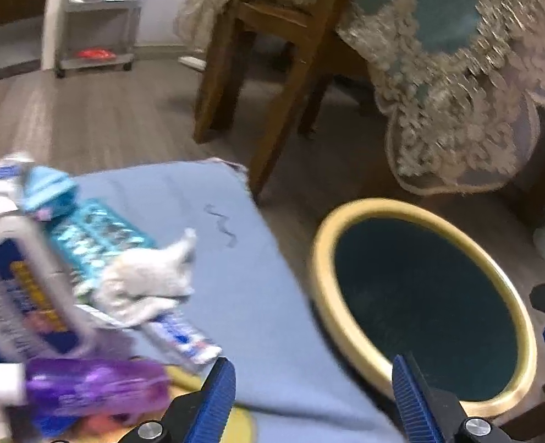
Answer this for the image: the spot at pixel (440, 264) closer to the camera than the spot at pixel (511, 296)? No
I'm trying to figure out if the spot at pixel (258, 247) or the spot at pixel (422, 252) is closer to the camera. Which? The spot at pixel (258, 247)
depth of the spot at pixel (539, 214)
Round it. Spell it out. Forty-four inches
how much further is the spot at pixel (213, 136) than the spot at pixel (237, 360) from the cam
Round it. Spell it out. Twenty-nine inches
